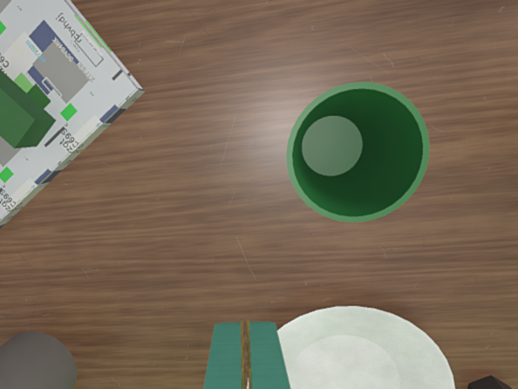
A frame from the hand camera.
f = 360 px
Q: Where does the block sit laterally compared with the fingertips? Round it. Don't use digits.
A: Sixteen centimetres left.
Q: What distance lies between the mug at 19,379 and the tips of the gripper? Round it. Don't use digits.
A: Twenty-seven centimetres.
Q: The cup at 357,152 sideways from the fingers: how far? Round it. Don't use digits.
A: Nine centimetres right.
